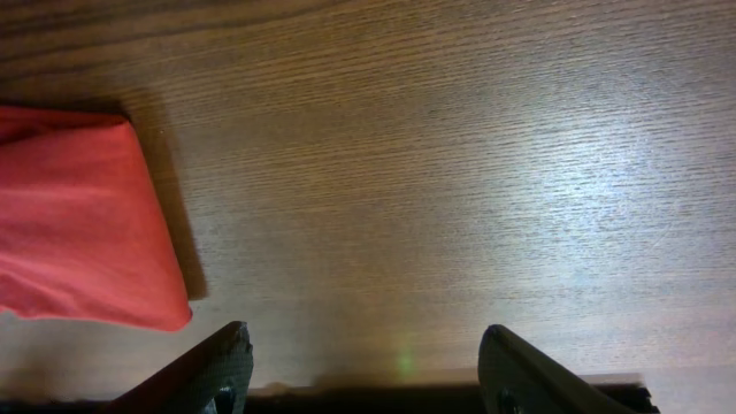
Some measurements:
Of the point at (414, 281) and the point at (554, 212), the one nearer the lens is the point at (554, 212).
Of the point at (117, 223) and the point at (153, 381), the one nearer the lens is the point at (153, 381).
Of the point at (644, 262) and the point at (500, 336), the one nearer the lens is the point at (500, 336).
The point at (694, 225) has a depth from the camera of 210 millimeters.
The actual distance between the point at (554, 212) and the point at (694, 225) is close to 79 millimeters.
